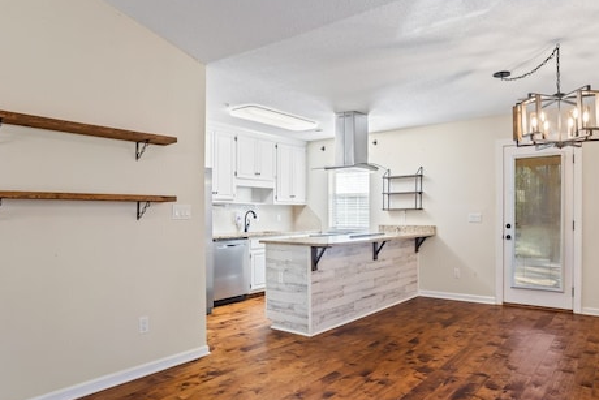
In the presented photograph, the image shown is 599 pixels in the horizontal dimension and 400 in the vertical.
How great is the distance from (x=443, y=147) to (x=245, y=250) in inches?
119

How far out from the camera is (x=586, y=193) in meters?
4.40

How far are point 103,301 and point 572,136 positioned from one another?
342 cm

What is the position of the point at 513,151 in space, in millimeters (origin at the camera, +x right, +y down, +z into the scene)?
(2657, -596, 4894)

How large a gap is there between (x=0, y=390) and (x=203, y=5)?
2679mm

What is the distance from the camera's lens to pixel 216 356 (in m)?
3.51

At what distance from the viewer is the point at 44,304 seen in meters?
2.77

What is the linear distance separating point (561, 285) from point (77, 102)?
16.7ft

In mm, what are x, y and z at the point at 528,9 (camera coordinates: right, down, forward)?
(1467, -1218, 2549)

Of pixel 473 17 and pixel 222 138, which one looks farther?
pixel 222 138

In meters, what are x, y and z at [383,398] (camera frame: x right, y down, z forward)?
(0.54, 1.27, 2.57)

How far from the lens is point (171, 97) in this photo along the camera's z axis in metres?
3.43

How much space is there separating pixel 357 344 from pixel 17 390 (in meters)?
2.41

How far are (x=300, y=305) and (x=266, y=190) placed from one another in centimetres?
283

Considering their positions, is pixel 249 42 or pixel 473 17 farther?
pixel 249 42

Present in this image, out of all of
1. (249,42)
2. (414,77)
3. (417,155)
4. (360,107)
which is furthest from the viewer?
(417,155)

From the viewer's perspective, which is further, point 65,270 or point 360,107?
point 360,107

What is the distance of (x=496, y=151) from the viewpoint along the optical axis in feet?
16.5

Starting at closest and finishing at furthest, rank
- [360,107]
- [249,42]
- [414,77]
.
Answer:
[249,42], [414,77], [360,107]

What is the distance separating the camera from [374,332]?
13.0 feet

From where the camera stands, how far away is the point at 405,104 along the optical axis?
15.6 ft

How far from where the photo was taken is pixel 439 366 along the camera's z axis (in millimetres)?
3048

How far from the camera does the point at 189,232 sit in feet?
11.6
